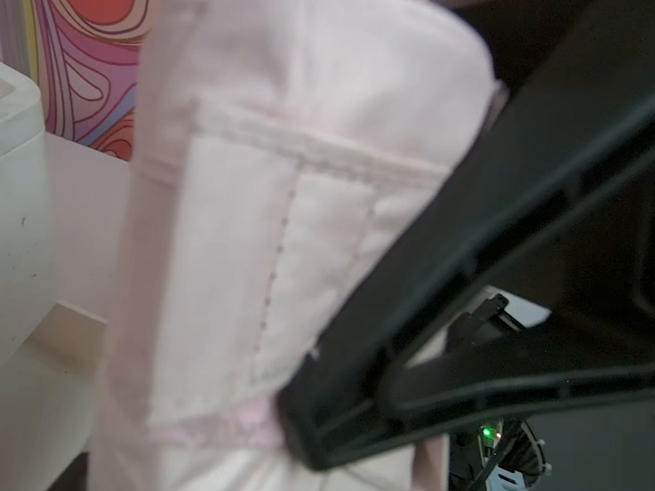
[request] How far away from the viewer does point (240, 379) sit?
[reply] 5.7 cm.
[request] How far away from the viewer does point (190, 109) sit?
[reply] 4.6 cm.
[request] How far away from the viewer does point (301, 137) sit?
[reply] 5.1 cm.
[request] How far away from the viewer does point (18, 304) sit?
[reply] 24.0 cm.
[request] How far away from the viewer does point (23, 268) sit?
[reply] 23.4 cm.
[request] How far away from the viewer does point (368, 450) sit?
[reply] 6.6 cm.
